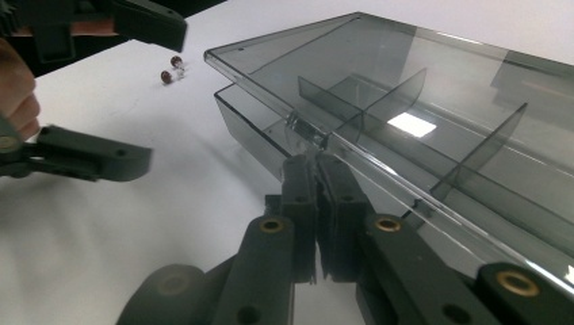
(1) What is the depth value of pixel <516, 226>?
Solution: About 115 mm from the camera.
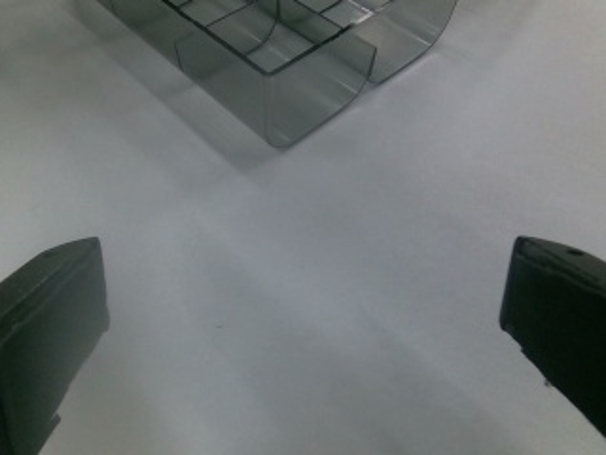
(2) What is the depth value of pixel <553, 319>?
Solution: About 77 mm from the camera.
